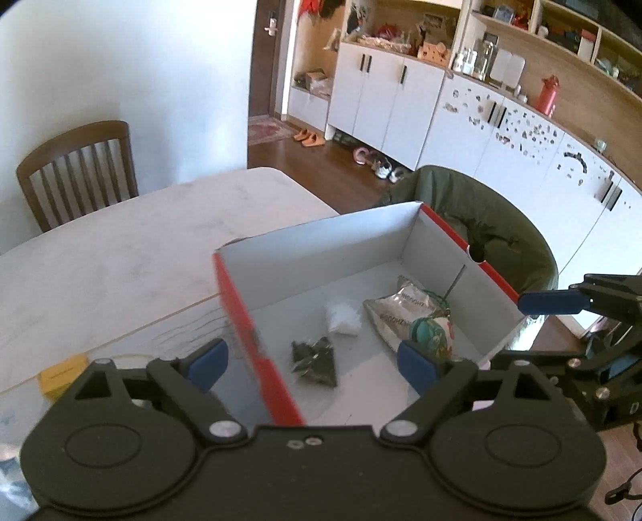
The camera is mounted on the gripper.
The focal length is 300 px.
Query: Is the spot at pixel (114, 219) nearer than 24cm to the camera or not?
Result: No.
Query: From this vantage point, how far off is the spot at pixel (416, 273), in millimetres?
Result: Approximately 425mm.
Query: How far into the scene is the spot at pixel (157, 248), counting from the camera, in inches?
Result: I'd say 15.8in.
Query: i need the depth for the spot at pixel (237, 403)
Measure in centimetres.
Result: It's 27.4cm away.
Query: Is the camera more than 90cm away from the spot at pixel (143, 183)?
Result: Yes.
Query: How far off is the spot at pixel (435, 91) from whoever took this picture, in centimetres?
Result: Maybe 154.5cm.
